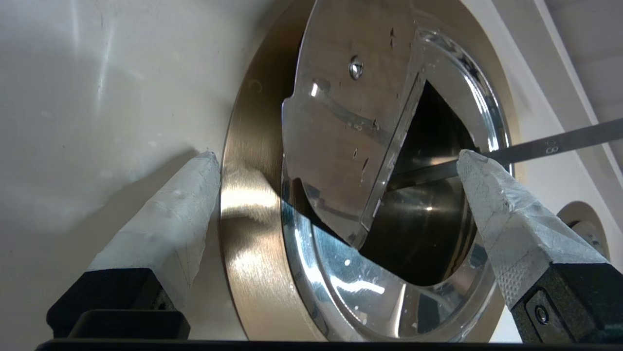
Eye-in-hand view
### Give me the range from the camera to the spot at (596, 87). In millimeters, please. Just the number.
350

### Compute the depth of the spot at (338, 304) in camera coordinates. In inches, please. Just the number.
6.9

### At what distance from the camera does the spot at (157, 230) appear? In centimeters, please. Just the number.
9.3

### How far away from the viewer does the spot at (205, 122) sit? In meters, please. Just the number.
0.142

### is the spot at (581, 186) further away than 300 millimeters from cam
Yes

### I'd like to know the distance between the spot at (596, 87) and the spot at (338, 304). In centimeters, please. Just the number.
39.2

